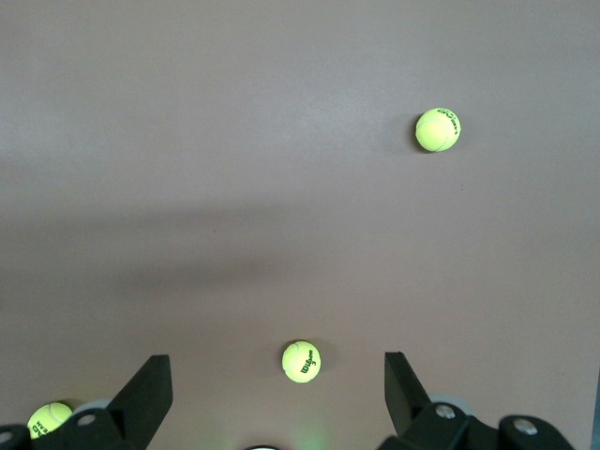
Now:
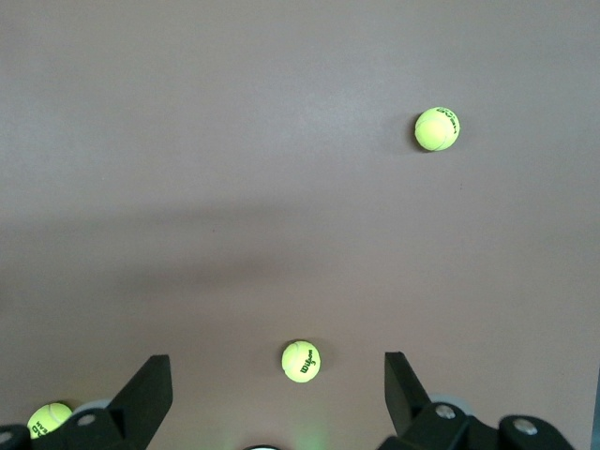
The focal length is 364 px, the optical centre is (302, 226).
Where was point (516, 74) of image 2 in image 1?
[516, 75]
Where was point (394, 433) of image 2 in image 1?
on the gripper
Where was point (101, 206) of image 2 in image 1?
[102, 206]
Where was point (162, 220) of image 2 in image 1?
[163, 220]
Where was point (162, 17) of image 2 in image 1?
[164, 17]
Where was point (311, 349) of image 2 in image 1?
[312, 349]
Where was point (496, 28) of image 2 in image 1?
[497, 29]
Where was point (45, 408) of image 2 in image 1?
[45, 408]
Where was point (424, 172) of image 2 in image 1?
[424, 172]
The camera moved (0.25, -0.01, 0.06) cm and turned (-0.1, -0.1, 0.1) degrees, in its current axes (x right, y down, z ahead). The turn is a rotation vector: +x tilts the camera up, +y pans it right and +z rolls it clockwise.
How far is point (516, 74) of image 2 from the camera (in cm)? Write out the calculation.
In image 1: (516, 75)
Lens distortion: small
Corrected for the turn = (516, 75) rotated by (0.1, 0.1, -0.1) degrees = (517, 74)
Disparity in x = 517 - 516 = 1 px, too small to triangulate
Depth by eye ≈ 59.1 cm
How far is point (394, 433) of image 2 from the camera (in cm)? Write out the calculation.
In image 1: it moves with the camera, so can't triangulate
Depth by eye ≈ 71.8 cm
